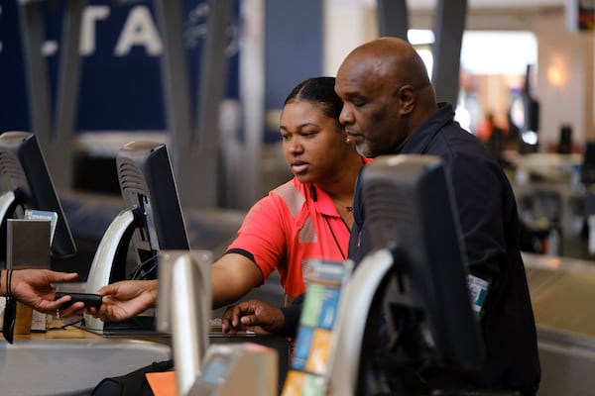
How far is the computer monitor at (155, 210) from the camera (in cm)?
584.4
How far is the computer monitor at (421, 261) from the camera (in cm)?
367.2
